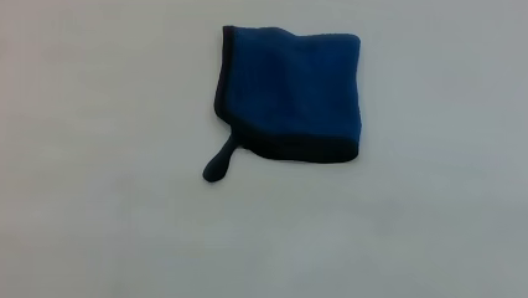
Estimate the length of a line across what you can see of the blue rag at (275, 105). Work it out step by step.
Actual size ≈ 11.1 cm
Opposite edges: (214, 104), (358, 108)
Apparent size = sqrt((358 - 214)^2 + (108 - 104)^2) = 144 px
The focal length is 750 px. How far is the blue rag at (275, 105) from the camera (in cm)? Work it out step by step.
Distance = focal length * actual size / apparent size = 750 * 11.1 / 144 = 57.8 cm
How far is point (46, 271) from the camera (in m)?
0.523
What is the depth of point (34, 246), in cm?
53.2
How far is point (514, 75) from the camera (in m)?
0.604
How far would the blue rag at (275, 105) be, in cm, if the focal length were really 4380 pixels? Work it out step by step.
Distance = focal length * actual size / apparent size = 4380 * 11.1 / 144 = 337.6 cm
